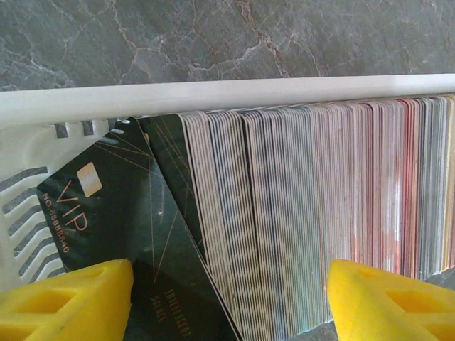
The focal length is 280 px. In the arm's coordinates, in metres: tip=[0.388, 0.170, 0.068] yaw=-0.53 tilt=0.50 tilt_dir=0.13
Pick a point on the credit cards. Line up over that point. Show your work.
Credit cards: pixel (298, 212)
Where the gripper would land: (231, 272)
Offset right in the image ≈ 0.021 m
Offset up in the image ≈ 0.021 m
Image right, in the arm's axes = (cos(yaw), sin(yaw)) = (cos(-0.53), sin(-0.53)) = (0.863, -0.506)
Image up, in the arm's axes = (-sin(yaw), cos(yaw)) = (0.506, 0.863)
Move = offset right × image right + offset up × image up = 0.021 × (0.863, -0.506) + 0.021 × (0.506, 0.863) = (0.029, 0.007) m
Target = tip + move = (0.388, 0.170) + (0.029, 0.007) = (0.417, 0.177) m
Length of the move = √(0.029² + 0.007²) = 0.030 m
Lined up before the move (within 0.02 m)? 0.030 ≥ 0.02, so no
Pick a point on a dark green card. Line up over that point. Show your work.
Dark green card: pixel (99, 212)
Where the gripper would land: (231, 272)
Offset right in the image ≈ -0.040 m
Offset up in the image ≈ 0.022 m
Image right, in the arm's axes = (cos(yaw), sin(yaw)) = (cos(-0.53), sin(-0.53)) = (0.863, -0.506)
Image up, in the arm's axes = (-sin(yaw), cos(yaw)) = (0.506, 0.863)
Move = offset right × image right + offset up × image up = -0.040 × (0.863, -0.506) + 0.022 × (0.506, 0.863) = (-0.023, 0.039) m
Target = tip + move = (0.388, 0.170) + (-0.023, 0.039) = (0.365, 0.209) m
Length of the move = √((-0.023)² + 0.039²) = 0.045 m
Lined up before the move (within 0.02 m)? 0.045 ≥ 0.02, so no
